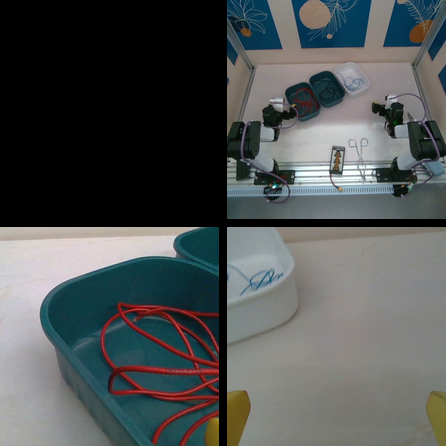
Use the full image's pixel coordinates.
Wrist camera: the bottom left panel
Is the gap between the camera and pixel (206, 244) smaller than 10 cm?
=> No
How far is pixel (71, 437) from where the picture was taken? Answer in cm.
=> About 15.5 cm
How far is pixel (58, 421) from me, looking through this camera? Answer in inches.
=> About 6.4 in
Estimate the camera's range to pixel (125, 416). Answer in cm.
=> About 10.3 cm
